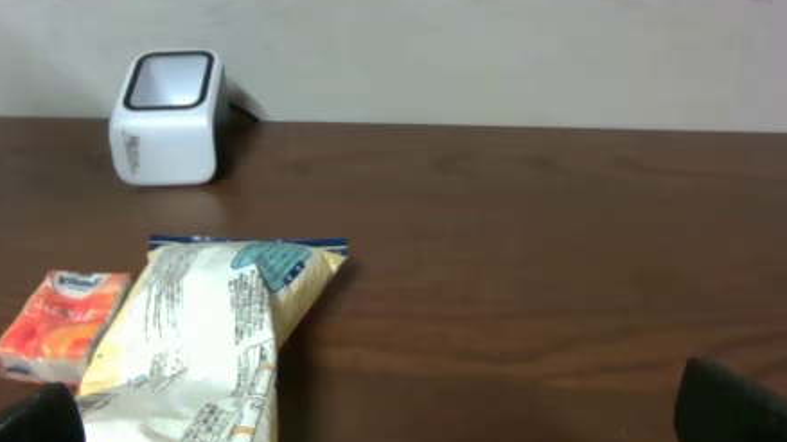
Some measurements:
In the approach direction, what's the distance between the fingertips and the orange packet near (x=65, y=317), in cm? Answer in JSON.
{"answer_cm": 19.3}
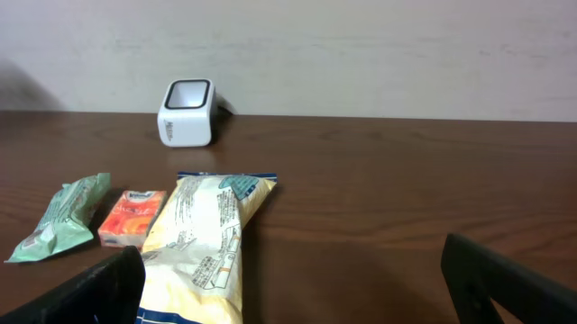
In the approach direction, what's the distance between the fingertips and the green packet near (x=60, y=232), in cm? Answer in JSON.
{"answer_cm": 16.7}
